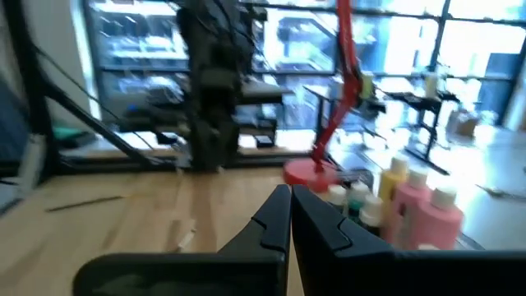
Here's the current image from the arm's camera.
To move the white cap at x=371, y=212 onto the spot where the yellow bottle at x=393, y=177 is, which way and how far in camera left/right, up/down and forward/back? [inches] Count right and up and forward as positive.

[1.2, 2.1, -0.1]

Is the white cap at x=371, y=212 narrow enough to grasp if the fingers open to 0.7 in?

No

